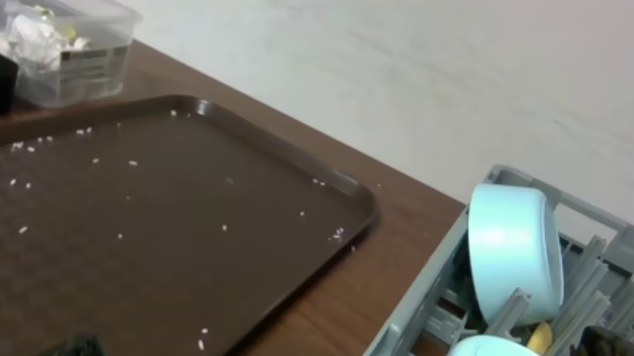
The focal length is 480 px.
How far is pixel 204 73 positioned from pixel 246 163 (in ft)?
0.903

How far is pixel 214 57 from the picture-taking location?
2.384 ft

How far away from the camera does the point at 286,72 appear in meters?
0.680

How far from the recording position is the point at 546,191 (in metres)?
0.466

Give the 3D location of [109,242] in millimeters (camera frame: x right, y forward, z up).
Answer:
(-154, 354, -48)

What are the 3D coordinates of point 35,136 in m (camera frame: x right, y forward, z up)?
(-0.260, 0.446, 0.038)

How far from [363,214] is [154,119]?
26.2 centimetres

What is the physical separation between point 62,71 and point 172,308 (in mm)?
301

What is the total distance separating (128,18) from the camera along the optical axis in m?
0.528

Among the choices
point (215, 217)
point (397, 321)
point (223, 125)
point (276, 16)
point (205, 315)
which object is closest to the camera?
point (397, 321)

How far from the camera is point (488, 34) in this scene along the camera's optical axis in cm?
55.0

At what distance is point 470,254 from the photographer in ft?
1.085

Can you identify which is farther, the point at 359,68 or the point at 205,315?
the point at 359,68

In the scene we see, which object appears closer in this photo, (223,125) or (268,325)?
(268,325)

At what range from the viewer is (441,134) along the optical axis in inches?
23.88

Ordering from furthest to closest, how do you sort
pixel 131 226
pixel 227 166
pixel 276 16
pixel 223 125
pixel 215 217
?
pixel 276 16 → pixel 223 125 → pixel 227 166 → pixel 215 217 → pixel 131 226

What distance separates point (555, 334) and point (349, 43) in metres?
0.420

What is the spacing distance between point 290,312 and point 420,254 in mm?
180

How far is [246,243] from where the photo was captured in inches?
15.84

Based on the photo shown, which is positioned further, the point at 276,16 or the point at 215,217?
the point at 276,16

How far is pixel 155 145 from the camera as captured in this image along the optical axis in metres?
0.499

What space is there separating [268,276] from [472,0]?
1.296 ft

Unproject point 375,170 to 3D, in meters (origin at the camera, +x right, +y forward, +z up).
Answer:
(0.077, 0.622, 0.009)
